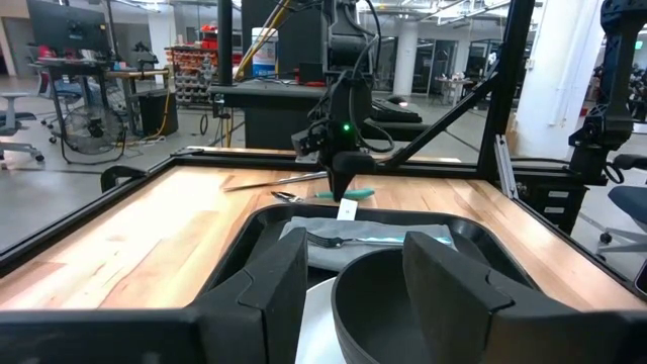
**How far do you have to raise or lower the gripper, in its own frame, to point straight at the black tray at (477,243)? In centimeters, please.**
Down: 19.4 centimeters

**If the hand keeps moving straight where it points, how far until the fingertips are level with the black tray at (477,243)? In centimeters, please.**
33.6 centimeters

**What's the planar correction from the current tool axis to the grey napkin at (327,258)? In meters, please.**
Left: 0.010 meters, down: 0.174 meters

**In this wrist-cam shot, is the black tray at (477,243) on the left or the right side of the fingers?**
Right

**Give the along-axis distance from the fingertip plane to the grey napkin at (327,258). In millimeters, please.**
263 millimeters

